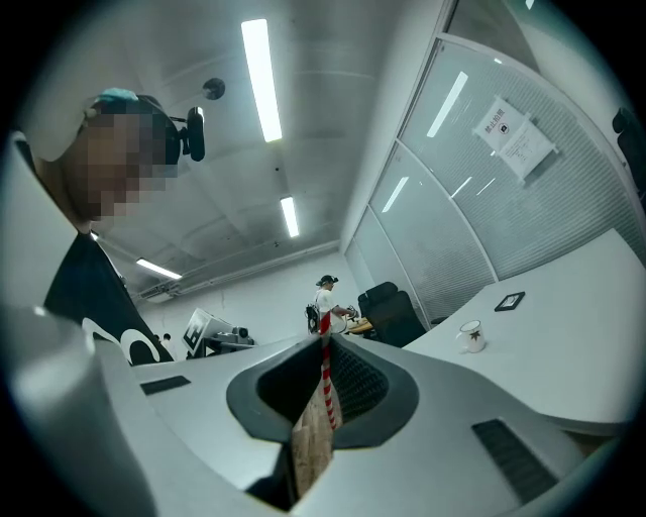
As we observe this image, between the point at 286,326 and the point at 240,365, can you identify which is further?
the point at 286,326

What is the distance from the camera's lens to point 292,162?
2.503m

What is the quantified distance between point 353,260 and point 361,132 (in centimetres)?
274.0

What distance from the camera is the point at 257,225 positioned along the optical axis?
3799 mm

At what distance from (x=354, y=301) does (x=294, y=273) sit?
1876 millimetres

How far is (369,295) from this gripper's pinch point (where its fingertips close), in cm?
150.7

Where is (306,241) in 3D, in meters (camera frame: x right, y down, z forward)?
(-0.558, -0.491, 4.431)

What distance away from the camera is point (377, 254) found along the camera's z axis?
260.8 cm

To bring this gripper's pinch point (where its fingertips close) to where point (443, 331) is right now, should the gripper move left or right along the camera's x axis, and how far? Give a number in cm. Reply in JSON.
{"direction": "right", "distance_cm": 66.3}

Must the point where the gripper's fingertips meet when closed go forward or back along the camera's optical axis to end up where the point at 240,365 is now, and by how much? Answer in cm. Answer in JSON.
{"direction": "back", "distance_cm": 4.5}

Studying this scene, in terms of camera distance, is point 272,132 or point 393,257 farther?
point 393,257

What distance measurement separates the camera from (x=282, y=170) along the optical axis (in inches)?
106.95

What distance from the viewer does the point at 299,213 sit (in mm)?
3752

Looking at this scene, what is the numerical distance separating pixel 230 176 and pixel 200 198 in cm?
84.9

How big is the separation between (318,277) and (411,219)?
3078mm

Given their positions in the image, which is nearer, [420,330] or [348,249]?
[420,330]

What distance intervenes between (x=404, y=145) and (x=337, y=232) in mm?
3213

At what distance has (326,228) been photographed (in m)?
4.248

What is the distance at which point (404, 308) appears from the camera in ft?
4.561

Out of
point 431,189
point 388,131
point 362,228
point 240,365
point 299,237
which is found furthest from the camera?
point 299,237

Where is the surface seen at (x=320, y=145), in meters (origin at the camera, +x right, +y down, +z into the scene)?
(-0.087, -2.014, 2.363)

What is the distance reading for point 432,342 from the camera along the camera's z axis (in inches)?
24.88

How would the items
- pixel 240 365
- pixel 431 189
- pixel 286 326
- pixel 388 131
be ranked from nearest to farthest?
1. pixel 240 365
2. pixel 431 189
3. pixel 388 131
4. pixel 286 326

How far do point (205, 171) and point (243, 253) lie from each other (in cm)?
236.1

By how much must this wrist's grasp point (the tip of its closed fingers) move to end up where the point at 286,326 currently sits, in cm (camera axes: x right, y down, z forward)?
(-102.6, 174.4, 365.2)

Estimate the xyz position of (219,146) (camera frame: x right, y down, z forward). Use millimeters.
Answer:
(-1738, -1836, 1872)

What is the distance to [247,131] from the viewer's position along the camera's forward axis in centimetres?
184.8
